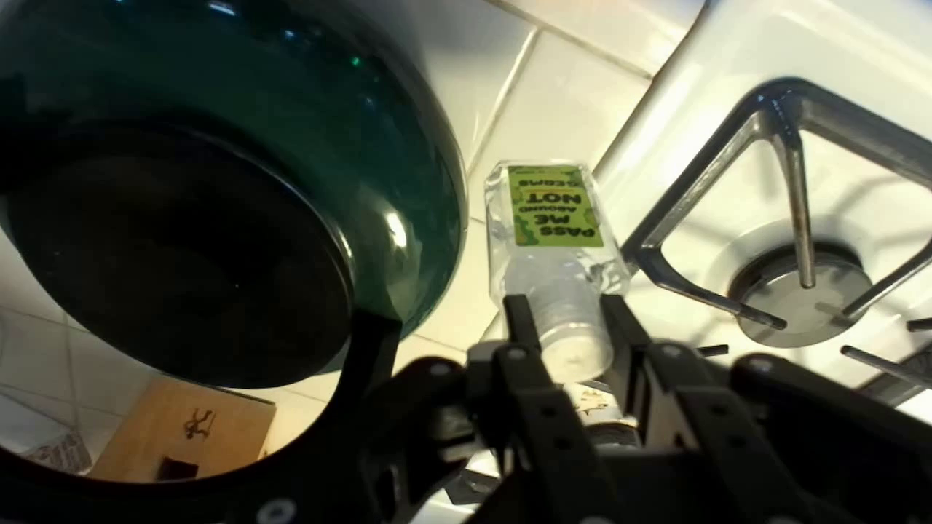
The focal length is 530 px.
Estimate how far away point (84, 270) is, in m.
0.225
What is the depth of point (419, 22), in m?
0.246
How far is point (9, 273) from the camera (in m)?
0.397
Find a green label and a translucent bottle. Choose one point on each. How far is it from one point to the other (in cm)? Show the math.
Green label: pixel (551, 204), depth ~ 19.6 cm
Translucent bottle: pixel (555, 259), depth ~ 17.5 cm
Gap across the image ~ 2.0 cm
Depth gap = 19.6 - 17.5 = 2.1 cm
Distance = sqrt(gap across the image**2 + depth gap**2) = sqrt(2.0**2 + 2.1**2) = 2.9 cm
